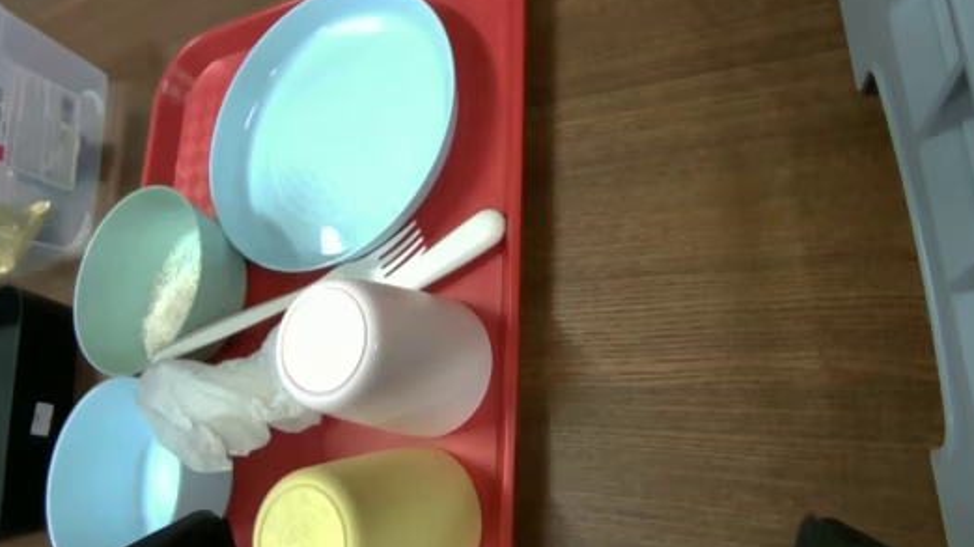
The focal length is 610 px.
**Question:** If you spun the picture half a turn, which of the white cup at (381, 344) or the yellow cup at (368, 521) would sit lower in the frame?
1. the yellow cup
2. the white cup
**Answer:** 2. the white cup

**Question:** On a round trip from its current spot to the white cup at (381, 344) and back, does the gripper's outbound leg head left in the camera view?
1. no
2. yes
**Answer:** 2. yes

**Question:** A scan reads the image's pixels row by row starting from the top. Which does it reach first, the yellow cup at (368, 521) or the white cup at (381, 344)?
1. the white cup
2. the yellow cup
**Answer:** 1. the white cup

